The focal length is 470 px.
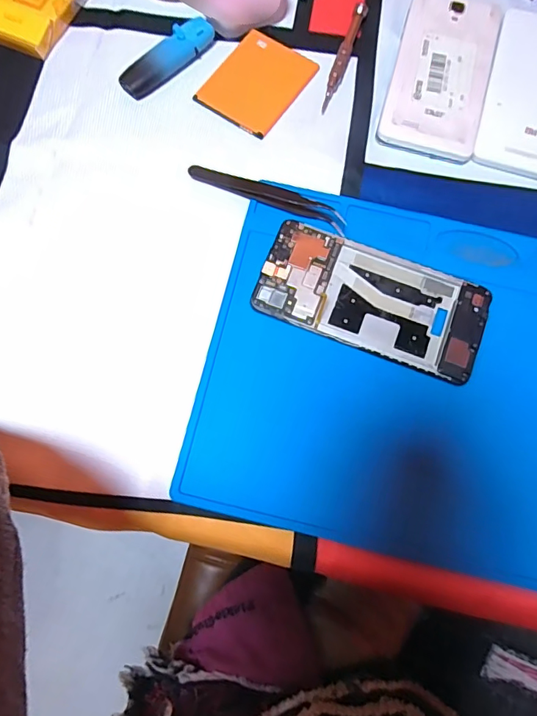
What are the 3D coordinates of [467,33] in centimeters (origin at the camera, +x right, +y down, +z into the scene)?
(15.4, -25.2, 36.3)

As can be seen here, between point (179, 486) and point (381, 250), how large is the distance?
20.6 centimetres

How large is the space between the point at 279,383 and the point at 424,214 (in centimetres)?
16.2

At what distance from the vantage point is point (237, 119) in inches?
13.89

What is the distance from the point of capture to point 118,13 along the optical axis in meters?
0.380

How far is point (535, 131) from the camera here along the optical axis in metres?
0.349

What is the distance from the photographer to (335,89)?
0.362m

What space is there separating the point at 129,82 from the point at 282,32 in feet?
0.428

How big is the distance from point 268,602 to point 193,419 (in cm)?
22.9

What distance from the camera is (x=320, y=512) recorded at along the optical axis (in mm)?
289

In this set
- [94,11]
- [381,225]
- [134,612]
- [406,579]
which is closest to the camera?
[406,579]

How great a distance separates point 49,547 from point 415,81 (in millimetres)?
1039

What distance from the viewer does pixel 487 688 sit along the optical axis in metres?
0.411

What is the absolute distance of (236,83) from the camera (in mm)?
361

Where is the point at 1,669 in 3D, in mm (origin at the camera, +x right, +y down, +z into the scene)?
(-65, 76, 114)

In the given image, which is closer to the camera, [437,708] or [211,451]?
[211,451]

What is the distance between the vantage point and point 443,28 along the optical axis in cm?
36.3

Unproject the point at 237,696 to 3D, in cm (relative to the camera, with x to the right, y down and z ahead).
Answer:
(-2.5, 27.4, 37.8)

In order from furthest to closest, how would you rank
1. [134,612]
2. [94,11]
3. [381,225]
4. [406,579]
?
1. [134,612]
2. [94,11]
3. [381,225]
4. [406,579]

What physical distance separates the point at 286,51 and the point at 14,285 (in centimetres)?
27.5

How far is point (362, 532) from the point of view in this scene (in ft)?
0.935

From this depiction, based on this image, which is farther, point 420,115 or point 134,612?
point 134,612

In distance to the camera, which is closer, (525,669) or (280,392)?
(280,392)
